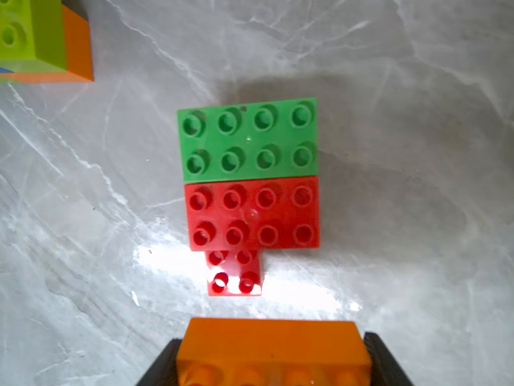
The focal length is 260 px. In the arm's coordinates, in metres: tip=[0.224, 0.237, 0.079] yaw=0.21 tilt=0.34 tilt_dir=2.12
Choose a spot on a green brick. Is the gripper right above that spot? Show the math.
Green brick: at (250, 141)
Going straight down, the gripper lands at: (259, 354)
Offset right in the picture ≈ -0.008 m
Offset up in the picture ≈ 0.074 m
Picture right, in the arm's axes = (cos(yaw), sin(yaw)) = (cos(0.21), sin(0.21)) = (0.978, 0.208)
Picture up, in the arm's axes = (-sin(yaw), cos(yaw)) = (-0.208, 0.978)
Move = offset right * picture right + offset up * picture up = -0.008 * (0.978, 0.208) + 0.074 * (-0.208, 0.978) = (-0.023, 0.071) m
New position = tip + move = (0.224, 0.237) + (-0.023, 0.071) = (0.201, 0.308) m
Distance to move = sqrt((-0.023)^2 + 0.071^2) = 0.075 m
Lined up (within 0.02 m)? 0.075 >= 0.02, so no
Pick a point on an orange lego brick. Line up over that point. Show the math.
Orange lego brick: at (285, 373)
Going straight down, the gripper lands at: (259, 354)
Offset right in the picture ≈ 0.011 m
Offset up in the picture ≈ 0.003 m
Picture right, in the arm's axes = (cos(yaw), sin(yaw)) = (cos(0.21), sin(0.21)) = (0.978, 0.208)
Picture up, in the arm's axes = (-sin(yaw), cos(yaw)) = (-0.208, 0.978)
Move = offset right * picture right + offset up * picture up = 0.011 * (0.978, 0.208) + 0.003 * (-0.208, 0.978) = (0.010, 0.005) m
New position = tip + move = (0.224, 0.237) + (0.010, 0.005) = (0.234, 0.242) m
Distance to move = sqrt(0.010^2 + 0.005^2) = 0.011 m
Lined up to begin with (within 0.02 m)? 0.011 < 0.02, so yes
